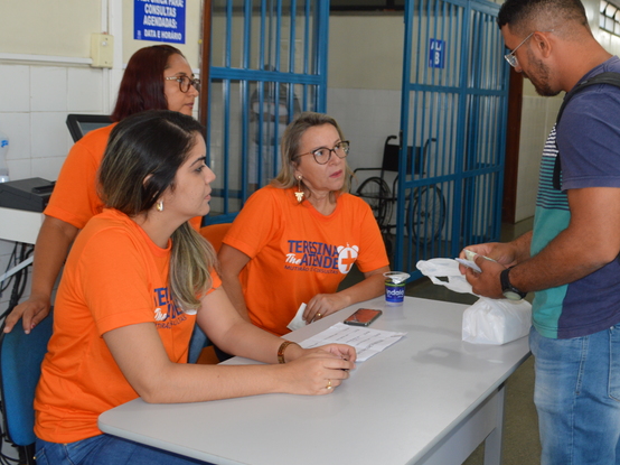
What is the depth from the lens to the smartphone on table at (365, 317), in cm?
212.1
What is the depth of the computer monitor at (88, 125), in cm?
260.9
